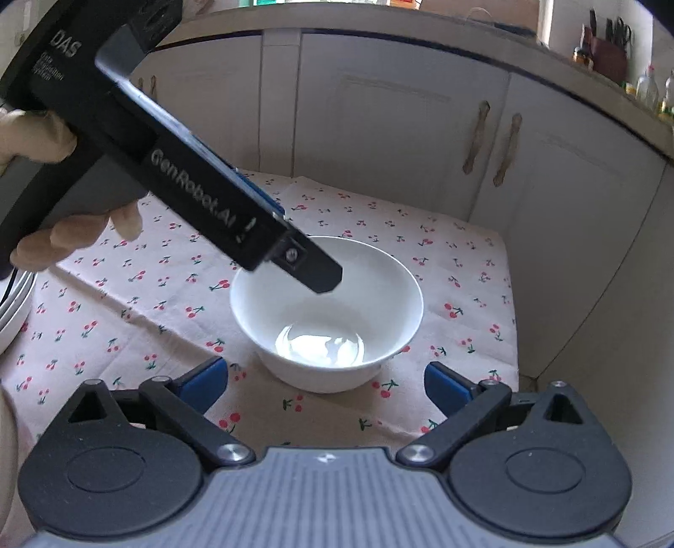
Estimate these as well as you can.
how far away is the light glove near x=63, y=236 from the camera in this shot
In cm, please. No need to be exact. -> 11 centimeters
how far away is the spot at pixel x=232, y=318 from the camera in this shot
In cm, please. No need to be exact. -> 23 centimeters
how far away is the round white ceramic bowl near x=327, y=312 from the camera in this shot
In cm, please. No need to be exact. -> 22 centimeters
how far away is the spot at pixel x=381, y=127 from the camera in this shot
In cm, please. No need to be exact. -> 52 centimeters
how far away is the spot at pixel x=256, y=28 from the camera in this shot
In cm, please. No need to be exact. -> 43 centimeters
how far away is the spot at pixel x=464, y=186 from the camera in this shot
In cm, please. No need to be exact. -> 53 centimeters
Out of the spot at pixel x=520, y=163 and the spot at pixel x=80, y=415, which one is the farther away? -> the spot at pixel x=520, y=163
Estimate the camera's range to the spot at pixel x=529, y=145. In cm, please. No need to be exact. -> 42 centimeters
